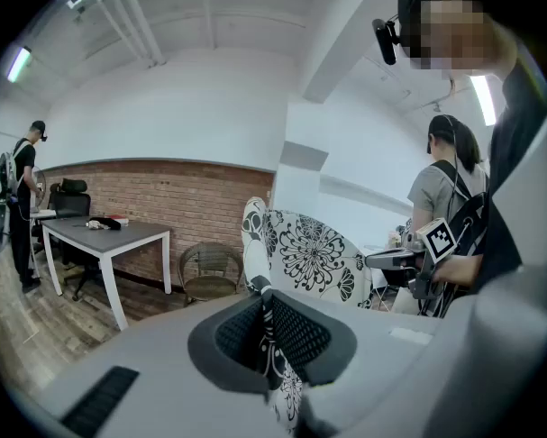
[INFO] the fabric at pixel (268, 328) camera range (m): 0.09
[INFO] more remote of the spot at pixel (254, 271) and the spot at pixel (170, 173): spot at pixel (170, 173)
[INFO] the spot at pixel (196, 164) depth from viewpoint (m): 1.25
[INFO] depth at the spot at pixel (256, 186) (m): 1.39
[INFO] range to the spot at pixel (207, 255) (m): 1.20
